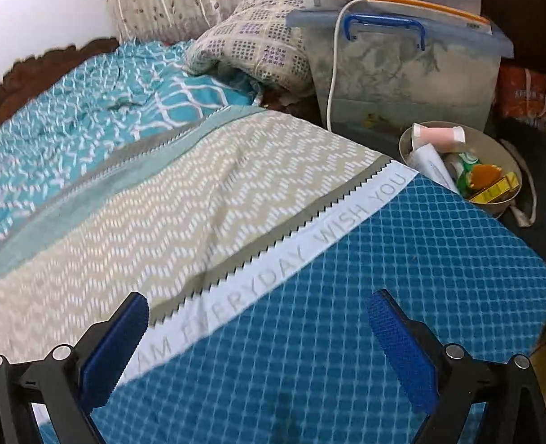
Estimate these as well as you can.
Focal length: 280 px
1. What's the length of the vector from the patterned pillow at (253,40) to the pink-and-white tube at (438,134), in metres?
0.47 metres
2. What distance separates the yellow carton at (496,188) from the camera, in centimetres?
28 centimetres
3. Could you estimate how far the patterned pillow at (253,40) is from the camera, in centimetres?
56 centimetres
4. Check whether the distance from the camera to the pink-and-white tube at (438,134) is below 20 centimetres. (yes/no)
no
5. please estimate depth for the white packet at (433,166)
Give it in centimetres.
33 centimetres
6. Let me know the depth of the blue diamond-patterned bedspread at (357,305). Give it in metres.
0.22 metres
